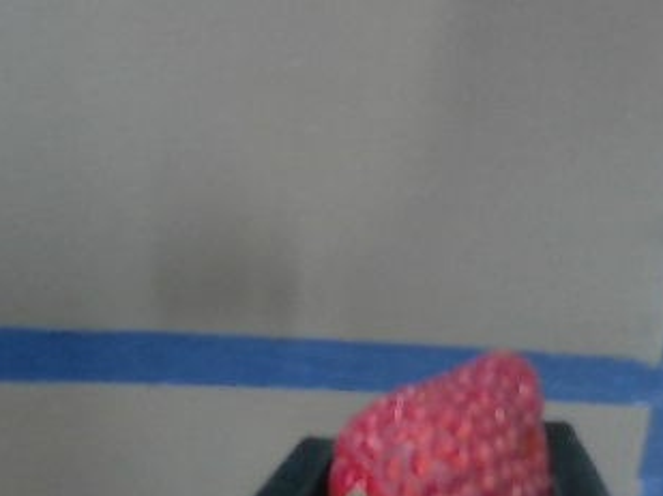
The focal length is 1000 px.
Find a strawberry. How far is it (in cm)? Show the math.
Location: (440, 469)
Opposite edges: (329, 494), (548, 494)
Apparent span = 548 - 329 = 219 px
Actual span ≈ 2.8 cm
Distance from the camera = focal length × actual span / apparent span = 1000 × 2.8 / 219 = 12.8 cm
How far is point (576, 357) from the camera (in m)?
0.176
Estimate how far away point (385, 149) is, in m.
0.158
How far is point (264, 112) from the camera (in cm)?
15.3
